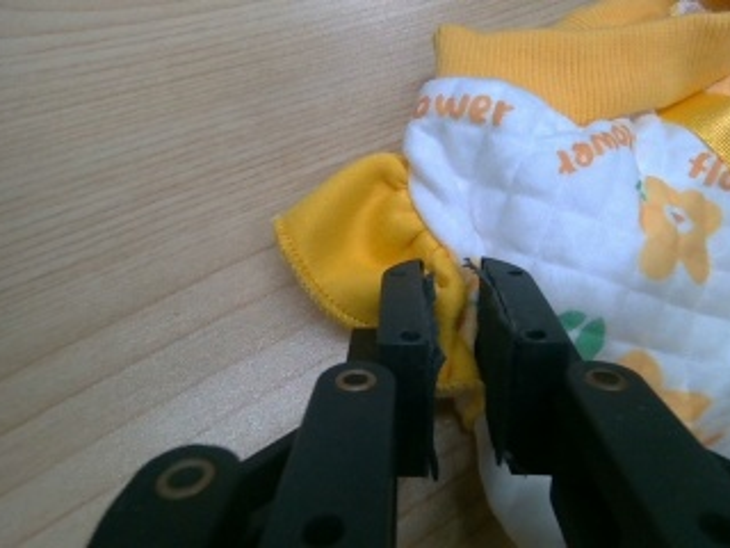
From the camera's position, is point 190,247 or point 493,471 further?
point 190,247

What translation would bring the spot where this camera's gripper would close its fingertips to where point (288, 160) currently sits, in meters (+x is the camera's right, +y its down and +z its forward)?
(-0.038, -0.037, 0.017)

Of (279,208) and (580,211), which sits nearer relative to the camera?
(580,211)

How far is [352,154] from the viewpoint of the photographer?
132 millimetres

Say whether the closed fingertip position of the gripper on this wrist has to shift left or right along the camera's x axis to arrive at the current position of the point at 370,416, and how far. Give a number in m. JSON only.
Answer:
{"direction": "left", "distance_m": 0.017}

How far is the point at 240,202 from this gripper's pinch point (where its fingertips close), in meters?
0.056

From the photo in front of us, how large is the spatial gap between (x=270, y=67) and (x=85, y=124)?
0.050 m

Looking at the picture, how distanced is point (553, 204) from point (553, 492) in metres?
0.051

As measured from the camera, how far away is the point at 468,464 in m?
0.102

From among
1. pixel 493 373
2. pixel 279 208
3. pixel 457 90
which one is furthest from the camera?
pixel 279 208

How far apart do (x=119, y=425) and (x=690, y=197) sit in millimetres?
125

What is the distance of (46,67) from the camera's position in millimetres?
136

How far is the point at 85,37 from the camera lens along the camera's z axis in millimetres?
141

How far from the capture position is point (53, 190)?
0.122m

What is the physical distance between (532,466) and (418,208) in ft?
0.171

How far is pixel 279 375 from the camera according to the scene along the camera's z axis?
0.356 feet

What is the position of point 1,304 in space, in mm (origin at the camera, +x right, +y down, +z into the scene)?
(-77, 7, 111)

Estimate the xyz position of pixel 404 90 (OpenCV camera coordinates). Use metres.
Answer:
(0.012, -0.053, 0.141)

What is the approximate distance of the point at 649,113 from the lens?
113 millimetres

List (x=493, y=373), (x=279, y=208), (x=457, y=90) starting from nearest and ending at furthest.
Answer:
(x=493, y=373)
(x=457, y=90)
(x=279, y=208)

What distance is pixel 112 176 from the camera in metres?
0.125

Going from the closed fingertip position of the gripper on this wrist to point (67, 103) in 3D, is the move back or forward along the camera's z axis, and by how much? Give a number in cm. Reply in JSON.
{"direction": "forward", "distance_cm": 2.0}

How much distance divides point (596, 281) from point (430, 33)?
0.330 feet

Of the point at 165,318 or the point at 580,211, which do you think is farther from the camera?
the point at 165,318

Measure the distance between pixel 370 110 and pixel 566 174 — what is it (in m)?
0.064

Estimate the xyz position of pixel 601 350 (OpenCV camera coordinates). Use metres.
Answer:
(0.044, 0.014, 0.090)

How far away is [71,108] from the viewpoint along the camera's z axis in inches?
5.18
